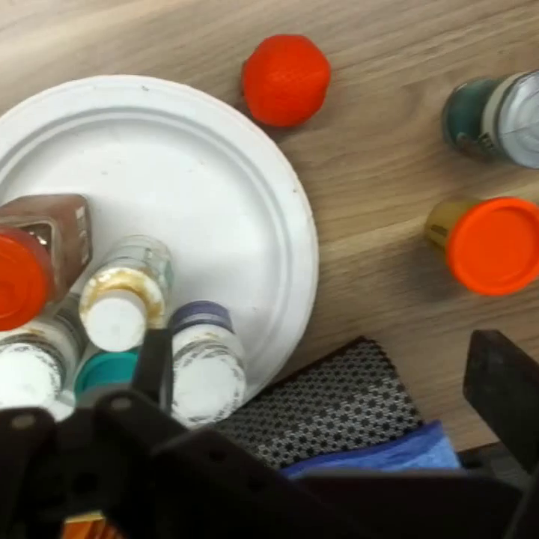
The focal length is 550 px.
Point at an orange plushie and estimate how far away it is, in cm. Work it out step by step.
Location: (287, 81)
Opposite edges: (285, 34), (285, 127)
Size in pixels = 127 − 34 = 93 px
Actual size ≈ 4.4 cm
Depth = focal length × actual size / size in pixels = 550 × 4.4 / 93 = 26.0 cm
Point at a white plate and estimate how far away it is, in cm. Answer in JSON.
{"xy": [215, 194], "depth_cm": 32.3}
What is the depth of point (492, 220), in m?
0.28
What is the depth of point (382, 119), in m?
0.31
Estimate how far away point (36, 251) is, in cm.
22.9
